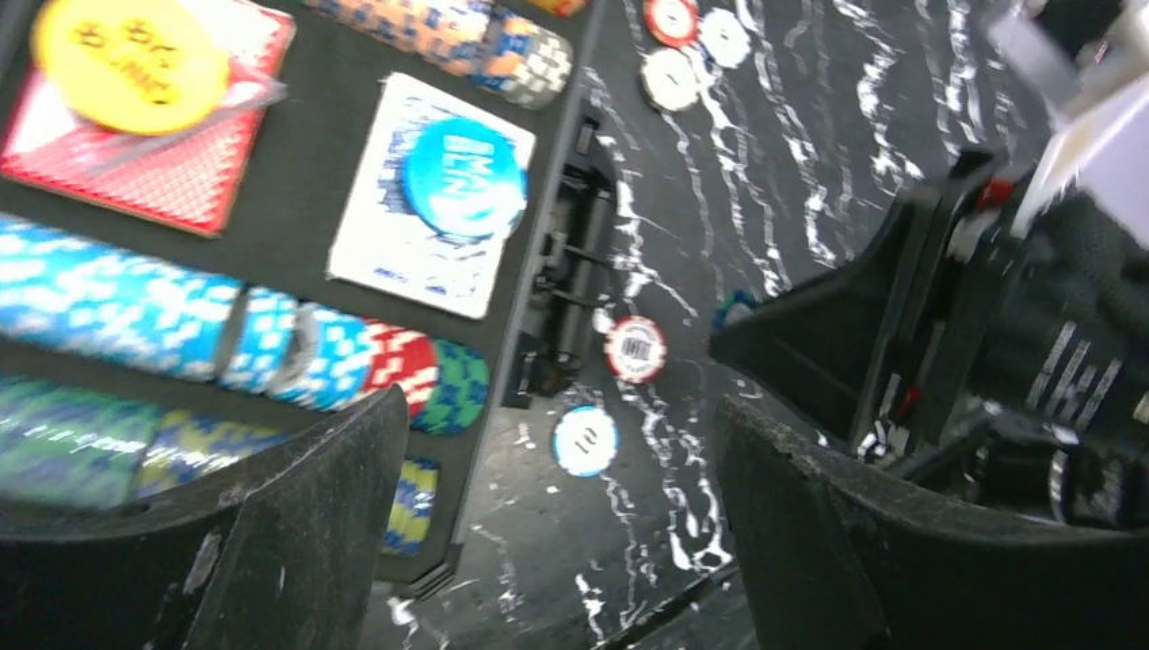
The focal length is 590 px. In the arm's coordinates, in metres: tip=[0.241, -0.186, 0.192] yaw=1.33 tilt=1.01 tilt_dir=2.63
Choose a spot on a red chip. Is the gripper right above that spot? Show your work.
Red chip: at (404, 359)
Spot straight below the gripper: (462, 392)
Error right in the image ≈ -0.024 m
Error up in the image ≈ 0.014 m
Image right, in the arm's axes = (cos(yaw), sin(yaw)) = (cos(1.33), sin(1.33)) = (0.238, 0.971)
Image up, in the arm's axes = (-sin(yaw), cos(yaw)) = (-0.971, 0.238)
Move = error right × image right + error up × image up = -0.024 × (0.238, 0.971) + 0.014 × (-0.971, 0.238) = (-0.019, -0.020) m
Goal = tip + move = (0.241, -0.186) + (-0.019, -0.020) = (0.222, -0.206) m
Distance to move = √((-0.019)² + (-0.020)²) = 0.028 m
Lined up (within 0.02 m)? 0.028 ≥ 0.02, so no
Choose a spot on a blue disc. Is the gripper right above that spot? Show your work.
Blue disc: at (465, 179)
Spot straight below the gripper: (462, 392)
Error right in the image ≈ -0.004 m
Error up in the image ≈ 0.086 m
Image right, in the arm's axes = (cos(yaw), sin(yaw)) = (cos(1.33), sin(1.33)) = (0.238, 0.971)
Image up, in the arm's axes = (-sin(yaw), cos(yaw)) = (-0.971, 0.238)
Move = error right × image right + error up × image up = -0.004 × (0.238, 0.971) + 0.086 × (-0.971, 0.238) = (-0.084, 0.017) m
Goal = tip + move = (0.241, -0.186) + (-0.084, 0.017) = (0.157, -0.169) m
Distance to move = √((-0.084)² + 0.017²) = 0.086 m
Lined up (within 0.02 m)? 0.086 ≥ 0.02, so no
